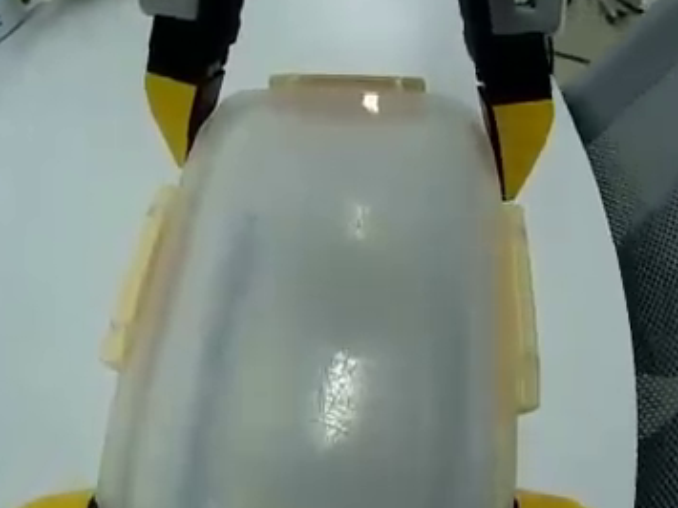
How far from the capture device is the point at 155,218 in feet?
0.372

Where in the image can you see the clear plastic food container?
(319, 350)

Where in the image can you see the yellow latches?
[524, 312]

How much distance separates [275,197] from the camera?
4.74 inches

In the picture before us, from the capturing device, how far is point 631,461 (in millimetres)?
136

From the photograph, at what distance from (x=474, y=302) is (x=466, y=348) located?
0.043 feet

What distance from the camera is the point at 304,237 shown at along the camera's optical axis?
0.114 meters

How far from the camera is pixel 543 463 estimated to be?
141 millimetres

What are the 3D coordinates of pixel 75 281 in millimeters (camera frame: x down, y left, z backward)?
(11, 148, -194)

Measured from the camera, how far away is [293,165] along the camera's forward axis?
0.412 feet

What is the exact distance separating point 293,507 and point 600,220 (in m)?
0.224

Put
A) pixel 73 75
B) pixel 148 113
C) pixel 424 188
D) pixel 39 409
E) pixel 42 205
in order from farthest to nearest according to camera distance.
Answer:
pixel 73 75
pixel 148 113
pixel 42 205
pixel 39 409
pixel 424 188

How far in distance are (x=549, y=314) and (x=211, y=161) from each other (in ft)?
0.535

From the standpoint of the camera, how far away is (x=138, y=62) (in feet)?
1.014

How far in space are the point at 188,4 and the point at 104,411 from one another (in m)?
0.174

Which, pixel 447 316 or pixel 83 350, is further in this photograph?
pixel 83 350

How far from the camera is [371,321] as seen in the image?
10.1cm

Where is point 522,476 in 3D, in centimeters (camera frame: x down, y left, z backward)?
(9.1, -7.9, -13.9)

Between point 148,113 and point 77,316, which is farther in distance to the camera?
point 148,113
